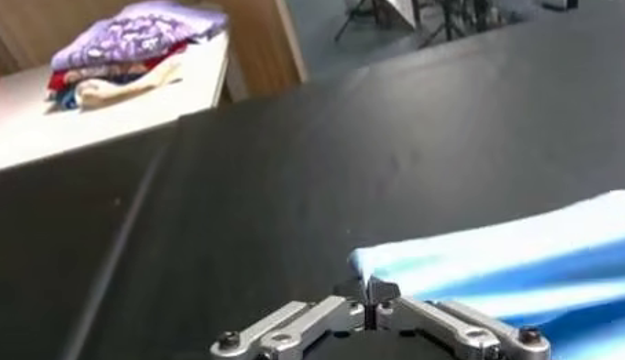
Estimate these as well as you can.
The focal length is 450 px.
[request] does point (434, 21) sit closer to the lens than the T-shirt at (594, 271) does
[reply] no
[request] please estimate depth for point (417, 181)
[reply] roughly 34.9 centimeters
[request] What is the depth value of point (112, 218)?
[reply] roughly 42.5 centimeters
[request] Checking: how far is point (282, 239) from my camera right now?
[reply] roughly 33.4 centimeters
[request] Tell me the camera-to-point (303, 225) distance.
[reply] roughly 34.1 centimeters
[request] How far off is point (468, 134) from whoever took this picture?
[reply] roughly 38.2 centimeters
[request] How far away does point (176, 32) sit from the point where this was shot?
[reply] roughly 76.6 centimeters
